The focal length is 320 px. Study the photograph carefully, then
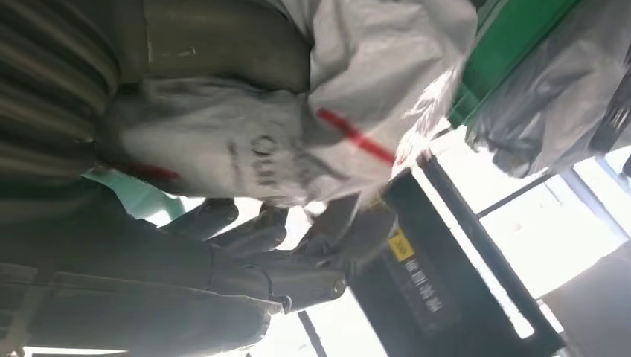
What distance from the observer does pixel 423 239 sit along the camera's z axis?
0.366 m
